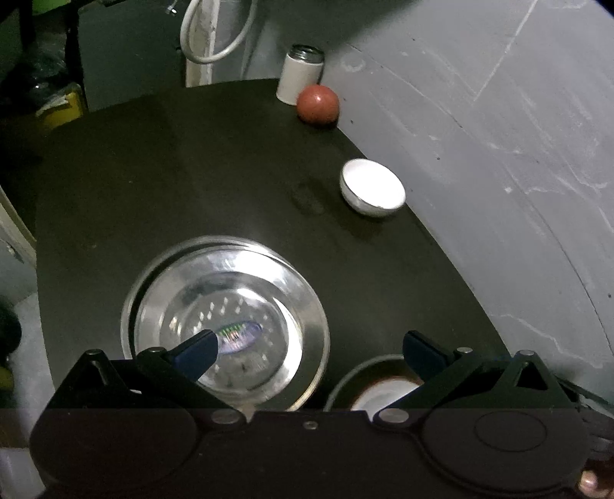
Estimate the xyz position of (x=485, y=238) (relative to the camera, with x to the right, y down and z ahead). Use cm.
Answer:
(22.4, -3.2, 30.7)

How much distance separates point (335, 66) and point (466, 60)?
0.24 m

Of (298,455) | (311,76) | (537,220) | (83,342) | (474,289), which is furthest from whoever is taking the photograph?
(311,76)

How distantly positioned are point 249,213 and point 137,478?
29.3 centimetres

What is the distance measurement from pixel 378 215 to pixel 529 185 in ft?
0.63

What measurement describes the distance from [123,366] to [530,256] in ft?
1.23

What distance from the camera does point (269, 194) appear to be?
0.33 metres

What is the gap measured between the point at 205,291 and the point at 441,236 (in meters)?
0.31

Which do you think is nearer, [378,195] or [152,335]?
[152,335]

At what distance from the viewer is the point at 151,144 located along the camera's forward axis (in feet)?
1.06

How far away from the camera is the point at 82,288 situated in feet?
0.69

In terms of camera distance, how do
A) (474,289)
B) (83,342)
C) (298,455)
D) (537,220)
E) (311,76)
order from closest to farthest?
(298,455) → (83,342) → (537,220) → (474,289) → (311,76)

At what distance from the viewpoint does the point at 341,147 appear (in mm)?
421

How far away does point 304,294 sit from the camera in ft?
0.80

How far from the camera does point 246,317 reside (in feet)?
0.78

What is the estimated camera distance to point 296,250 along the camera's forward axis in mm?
301

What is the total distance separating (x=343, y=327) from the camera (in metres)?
0.27

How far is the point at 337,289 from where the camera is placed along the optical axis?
0.29 metres

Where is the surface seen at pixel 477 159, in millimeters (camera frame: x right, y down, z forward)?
(203, -124, 280)

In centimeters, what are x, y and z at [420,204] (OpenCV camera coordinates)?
(16.1, -8.4, 37.7)

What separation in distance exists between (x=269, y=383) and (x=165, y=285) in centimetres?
11.8

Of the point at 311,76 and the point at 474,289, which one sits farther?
the point at 311,76

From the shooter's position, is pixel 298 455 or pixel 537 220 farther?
pixel 537 220
